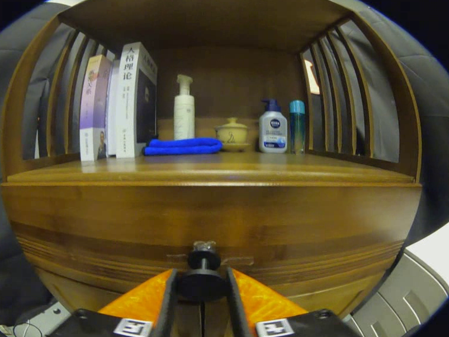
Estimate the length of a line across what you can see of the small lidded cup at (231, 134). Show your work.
Actual span ≈ 6.5 cm
Edge pixels: (216, 136), (247, 133)
Span in pixels = √((247 - 216)² + (136 - 133)²) = 31 px
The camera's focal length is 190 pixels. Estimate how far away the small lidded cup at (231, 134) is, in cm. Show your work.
Distance from the camera = focal length · actual span / span in pixels = 190 · 6.5 / 31 = 39.8 cm
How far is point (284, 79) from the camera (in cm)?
41.4
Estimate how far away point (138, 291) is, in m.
0.101
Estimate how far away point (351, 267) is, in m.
0.158
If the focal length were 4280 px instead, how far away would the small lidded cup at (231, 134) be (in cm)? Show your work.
Distance from the camera = focal length · actual span / span in pixels = 4280 · 6.5 / 31 = 897.4 cm
